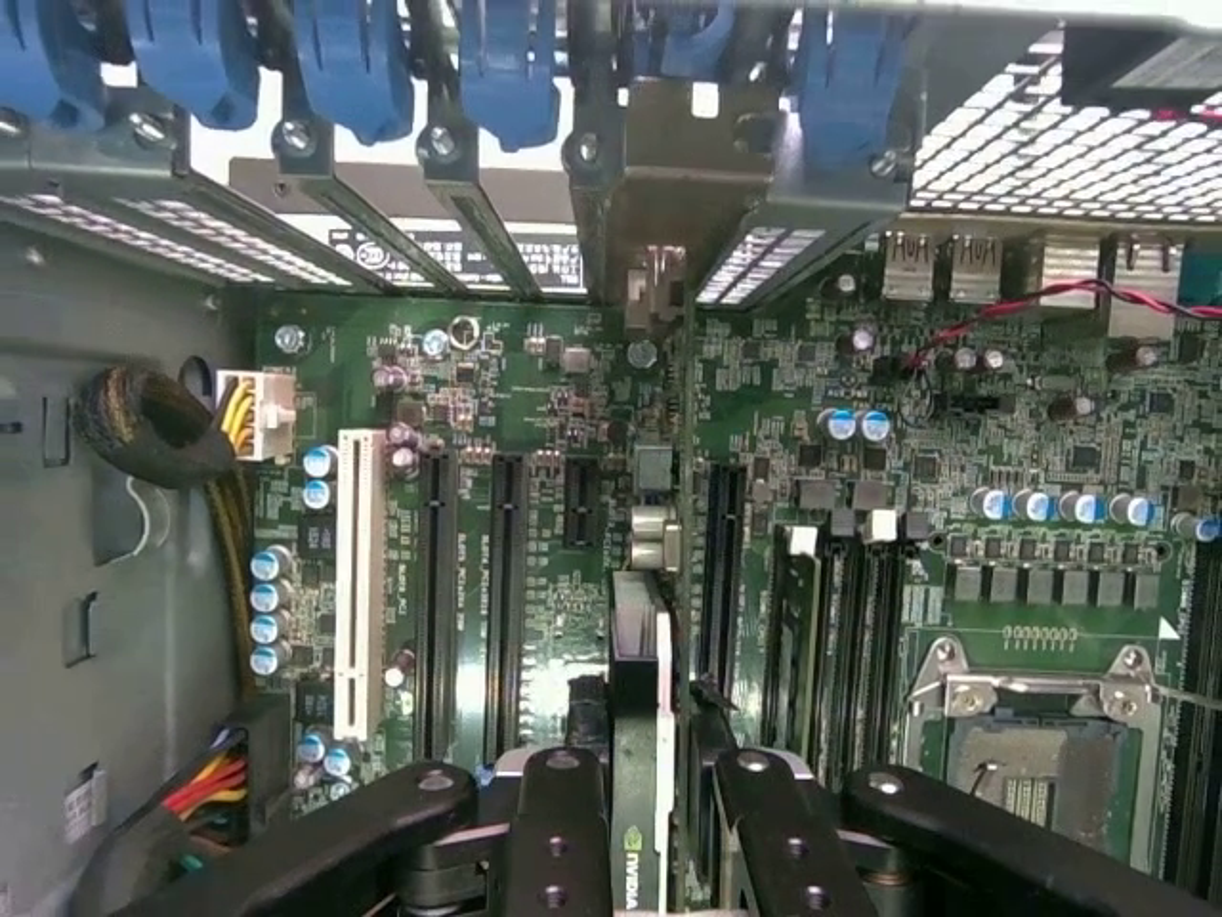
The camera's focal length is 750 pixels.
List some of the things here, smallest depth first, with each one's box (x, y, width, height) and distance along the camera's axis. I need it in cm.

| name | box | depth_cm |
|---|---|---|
| black cable bundle | [74, 367, 163, 122] | 15.5 |
| black cable bundle | [67, 730, 179, 187] | 16.3 |
| red wire | [907, 279, 315, 90] | 18.6 |
| white power connector | [216, 371, 80, 93] | 19.9 |
| green motherboard | [256, 294, 966, 577] | 21.7 |

